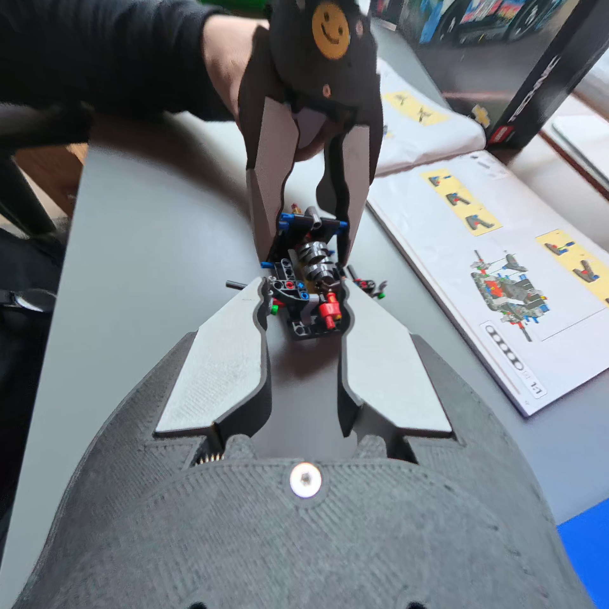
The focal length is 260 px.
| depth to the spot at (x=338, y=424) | 176 mm |
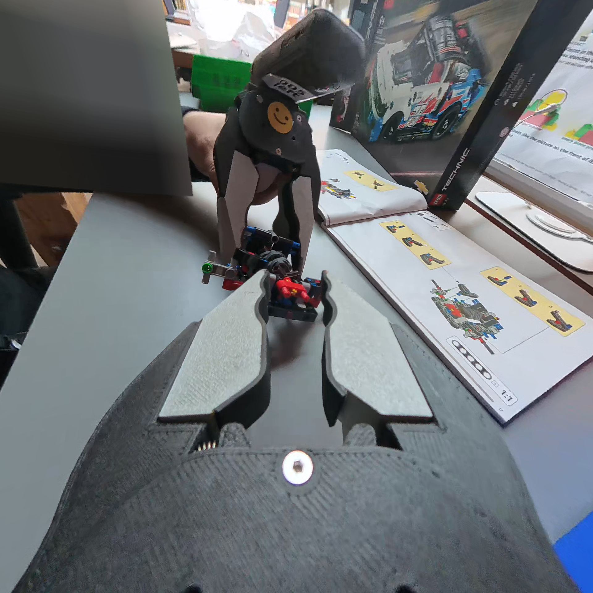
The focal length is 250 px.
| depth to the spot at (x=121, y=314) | 207 mm |
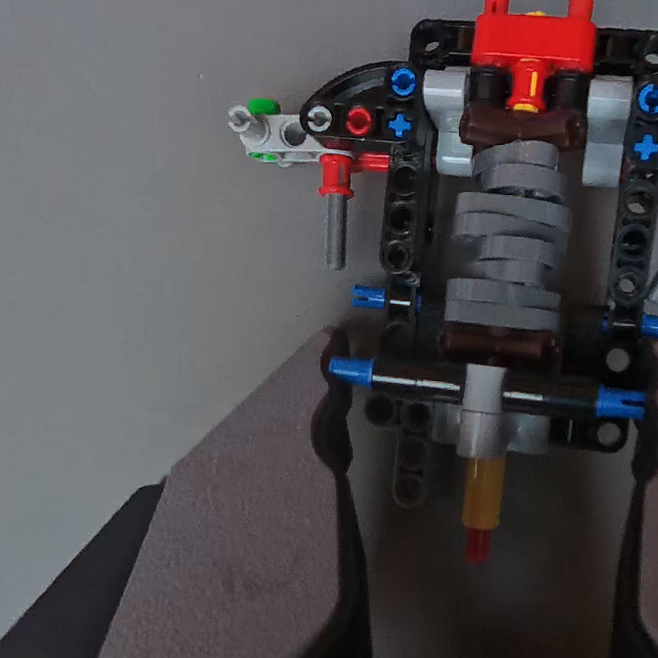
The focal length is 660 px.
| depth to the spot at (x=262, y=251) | 163 mm |
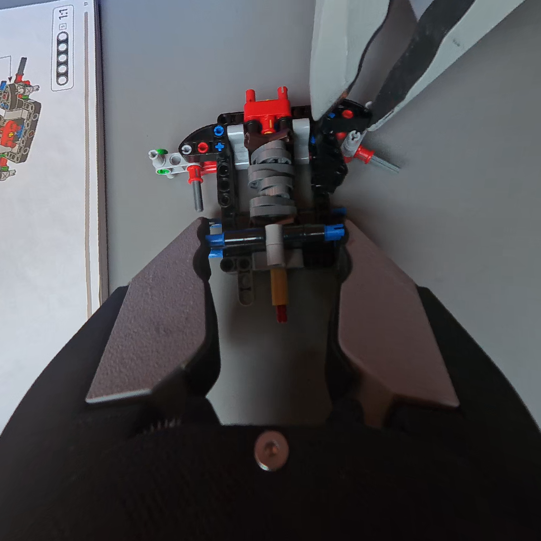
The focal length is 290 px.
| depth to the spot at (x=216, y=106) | 165 mm |
